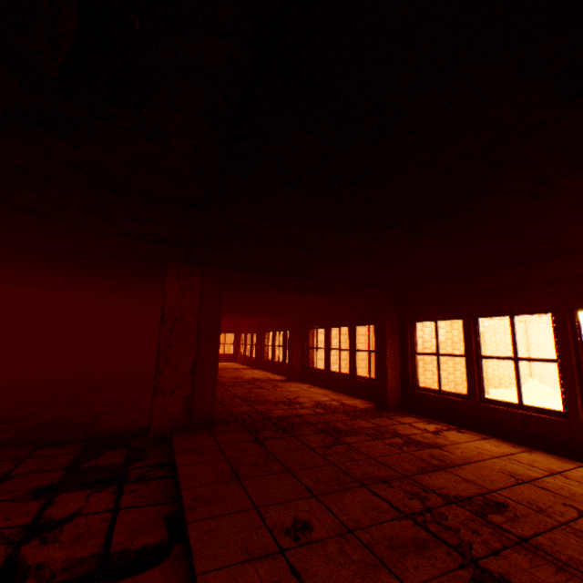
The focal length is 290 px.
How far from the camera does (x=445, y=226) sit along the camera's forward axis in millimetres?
3145

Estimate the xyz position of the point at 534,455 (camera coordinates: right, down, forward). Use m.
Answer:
(3.21, 2.16, 3.85)

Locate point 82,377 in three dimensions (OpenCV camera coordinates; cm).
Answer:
(-588, 242, 820)

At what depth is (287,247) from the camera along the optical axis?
13.0ft

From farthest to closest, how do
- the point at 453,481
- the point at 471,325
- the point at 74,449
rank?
the point at 471,325
the point at 74,449
the point at 453,481

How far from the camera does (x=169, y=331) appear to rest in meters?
4.73

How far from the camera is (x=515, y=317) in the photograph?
2987 inches

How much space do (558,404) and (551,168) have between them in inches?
2813

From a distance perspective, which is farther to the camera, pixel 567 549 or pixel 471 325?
pixel 471 325

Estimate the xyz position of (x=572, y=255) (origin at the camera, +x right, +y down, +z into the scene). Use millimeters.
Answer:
(3815, -488, 3957)

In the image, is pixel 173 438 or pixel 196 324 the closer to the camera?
pixel 173 438

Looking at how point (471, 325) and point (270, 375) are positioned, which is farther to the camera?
point (270, 375)

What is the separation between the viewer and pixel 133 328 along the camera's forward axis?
29.2 ft

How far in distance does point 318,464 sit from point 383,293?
4.29 m

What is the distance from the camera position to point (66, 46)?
45.5 inches

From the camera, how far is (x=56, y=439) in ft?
13.5

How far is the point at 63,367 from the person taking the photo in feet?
26.5

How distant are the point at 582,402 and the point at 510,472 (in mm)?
1597

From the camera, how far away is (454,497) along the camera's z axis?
2.69m

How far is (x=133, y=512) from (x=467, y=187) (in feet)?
12.7

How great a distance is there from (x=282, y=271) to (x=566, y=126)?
410cm

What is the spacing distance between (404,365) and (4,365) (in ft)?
33.0

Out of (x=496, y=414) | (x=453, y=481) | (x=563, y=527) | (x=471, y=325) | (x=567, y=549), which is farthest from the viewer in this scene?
(x=471, y=325)
